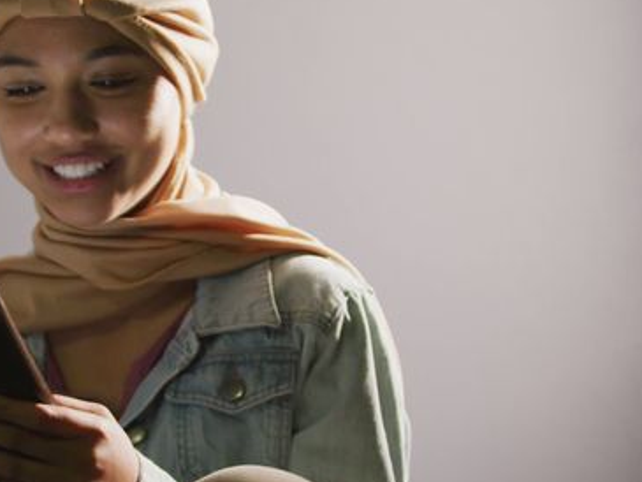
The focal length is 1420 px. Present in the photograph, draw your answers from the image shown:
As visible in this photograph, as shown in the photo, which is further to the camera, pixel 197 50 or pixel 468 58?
pixel 468 58

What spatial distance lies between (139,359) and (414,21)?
67.8 inches

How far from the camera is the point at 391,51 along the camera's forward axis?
2.74m

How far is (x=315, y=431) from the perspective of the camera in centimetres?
101

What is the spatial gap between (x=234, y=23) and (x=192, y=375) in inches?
69.0

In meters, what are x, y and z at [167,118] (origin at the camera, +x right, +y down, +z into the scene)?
(-0.13, -0.10, 1.22)

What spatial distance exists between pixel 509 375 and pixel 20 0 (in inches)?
63.2

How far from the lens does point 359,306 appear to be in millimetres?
1088

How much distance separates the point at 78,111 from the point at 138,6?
100 mm

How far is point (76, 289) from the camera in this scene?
1163 millimetres

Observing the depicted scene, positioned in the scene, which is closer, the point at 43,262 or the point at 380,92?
the point at 43,262

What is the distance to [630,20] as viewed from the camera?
2695 mm

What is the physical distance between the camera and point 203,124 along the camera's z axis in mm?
2722

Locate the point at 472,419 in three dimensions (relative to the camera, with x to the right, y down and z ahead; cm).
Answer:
(27, 32, 259)

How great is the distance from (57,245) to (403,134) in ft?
5.10

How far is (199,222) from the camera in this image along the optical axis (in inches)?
45.2

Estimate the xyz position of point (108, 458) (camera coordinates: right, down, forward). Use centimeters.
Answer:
(-13, 13, 85)

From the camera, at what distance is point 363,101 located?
2.72 m

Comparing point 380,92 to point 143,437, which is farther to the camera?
point 380,92

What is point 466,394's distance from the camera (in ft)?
8.52

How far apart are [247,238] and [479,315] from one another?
1524 mm
